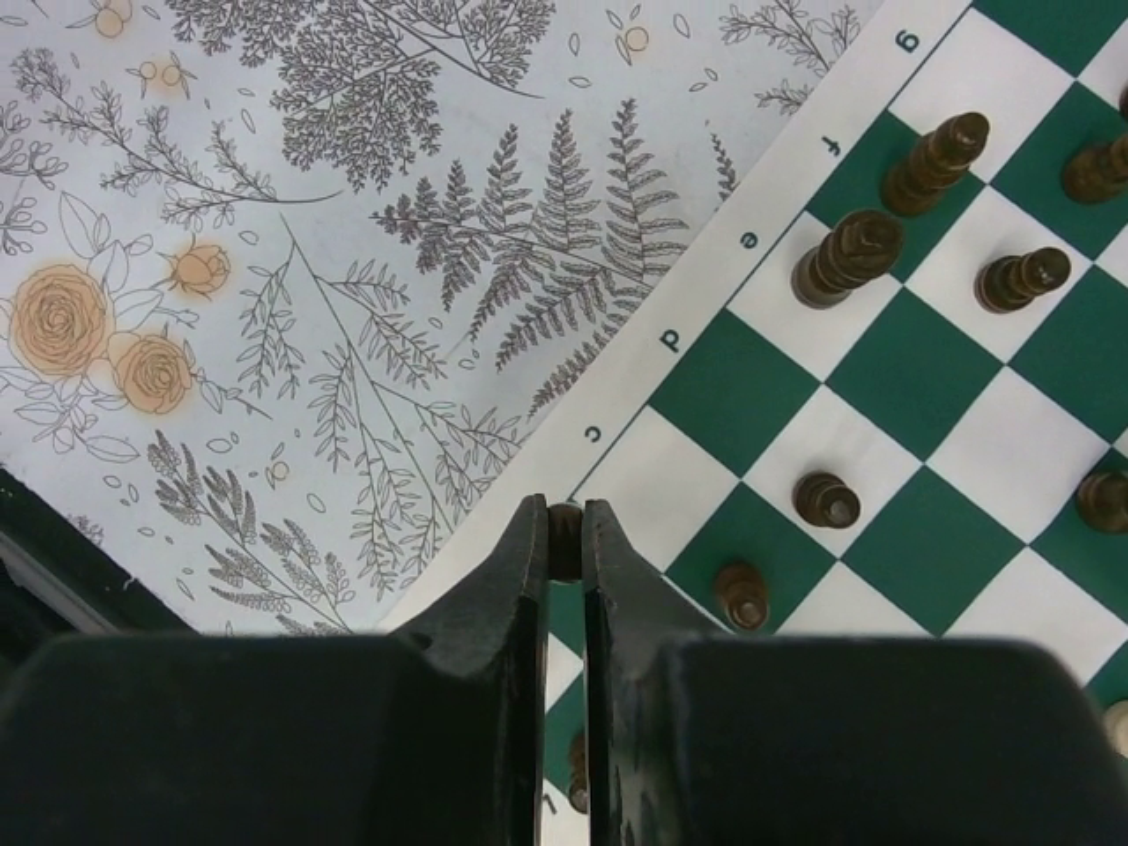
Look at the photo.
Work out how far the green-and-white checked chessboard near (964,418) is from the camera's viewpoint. It's about 20.0 centimeters away.
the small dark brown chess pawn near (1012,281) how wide Best guess: 1.2 centimeters.
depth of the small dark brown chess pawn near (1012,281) 18.3 centimeters from the camera.
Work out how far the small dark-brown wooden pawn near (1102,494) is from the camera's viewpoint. 18.6 centimeters or so.
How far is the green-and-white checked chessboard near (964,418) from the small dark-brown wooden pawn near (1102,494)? It's about 3.9 centimeters.
